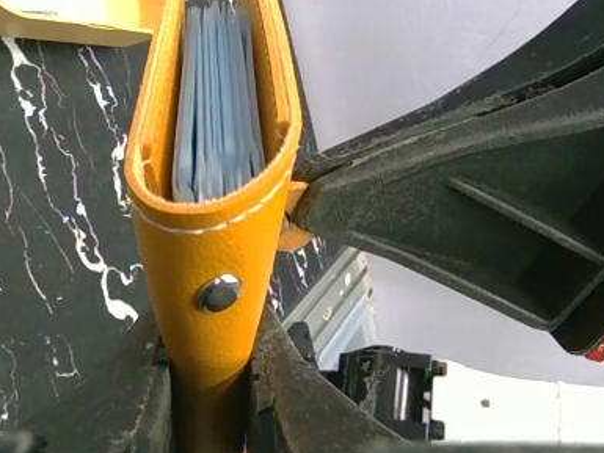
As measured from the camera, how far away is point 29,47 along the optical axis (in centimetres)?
37.9

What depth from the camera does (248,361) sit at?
10.2 cm

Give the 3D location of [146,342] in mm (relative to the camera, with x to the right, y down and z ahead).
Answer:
(-26, 19, 109)

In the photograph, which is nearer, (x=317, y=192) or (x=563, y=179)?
(x=317, y=192)

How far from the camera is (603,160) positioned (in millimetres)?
176

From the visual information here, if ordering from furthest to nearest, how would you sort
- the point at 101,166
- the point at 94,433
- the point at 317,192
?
1. the point at 101,166
2. the point at 317,192
3. the point at 94,433

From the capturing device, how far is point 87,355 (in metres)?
0.397

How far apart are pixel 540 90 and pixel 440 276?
0.167 ft

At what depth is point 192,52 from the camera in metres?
0.111

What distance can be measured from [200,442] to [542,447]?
84 mm

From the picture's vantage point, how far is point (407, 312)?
84.1 centimetres

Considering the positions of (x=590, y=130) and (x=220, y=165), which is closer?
(x=220, y=165)

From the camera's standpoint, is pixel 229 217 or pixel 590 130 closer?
pixel 229 217

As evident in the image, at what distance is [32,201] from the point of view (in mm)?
370

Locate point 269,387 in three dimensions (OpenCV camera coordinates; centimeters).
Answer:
(-0.5, 2.2, 9.2)

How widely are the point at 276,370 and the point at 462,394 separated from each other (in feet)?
1.428

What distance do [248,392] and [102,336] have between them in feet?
1.133

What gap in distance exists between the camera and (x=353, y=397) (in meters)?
0.523

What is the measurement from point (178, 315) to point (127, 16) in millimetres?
399

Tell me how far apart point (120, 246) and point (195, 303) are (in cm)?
36.1

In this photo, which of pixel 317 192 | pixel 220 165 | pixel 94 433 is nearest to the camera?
pixel 94 433

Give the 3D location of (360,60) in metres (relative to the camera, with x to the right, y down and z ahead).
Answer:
(0.060, -0.179, 0.744)

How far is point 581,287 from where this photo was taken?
0.598 ft
